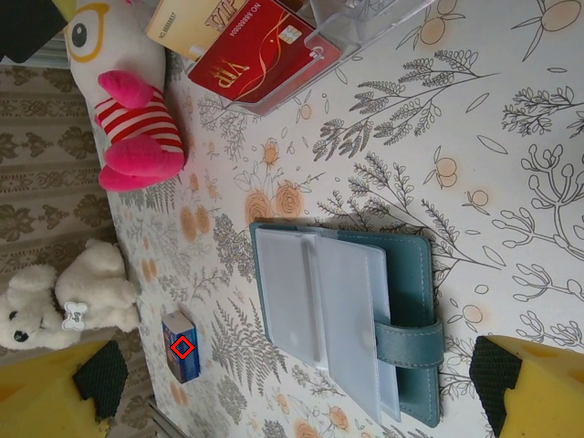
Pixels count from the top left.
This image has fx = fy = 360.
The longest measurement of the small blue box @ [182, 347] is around 3.5 inches.
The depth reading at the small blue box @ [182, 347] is 17.2 inches.
